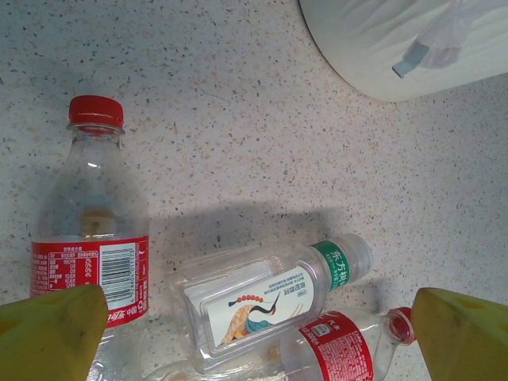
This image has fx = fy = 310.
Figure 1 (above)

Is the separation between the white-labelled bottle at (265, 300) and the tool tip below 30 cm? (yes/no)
yes
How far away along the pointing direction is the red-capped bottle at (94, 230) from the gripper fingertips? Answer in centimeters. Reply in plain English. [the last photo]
Roughly 6.6 cm.
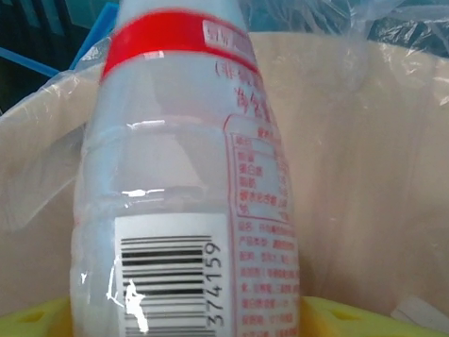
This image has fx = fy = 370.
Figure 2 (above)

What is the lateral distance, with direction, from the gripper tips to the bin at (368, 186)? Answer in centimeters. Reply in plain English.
That's 10.2 cm right.
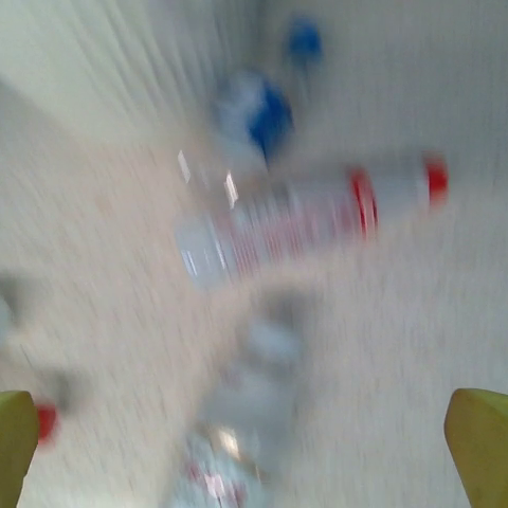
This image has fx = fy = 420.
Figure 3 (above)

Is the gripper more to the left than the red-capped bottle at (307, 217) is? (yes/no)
yes
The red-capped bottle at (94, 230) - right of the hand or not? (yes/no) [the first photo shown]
no
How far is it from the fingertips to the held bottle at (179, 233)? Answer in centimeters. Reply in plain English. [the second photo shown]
About 3.4 cm.
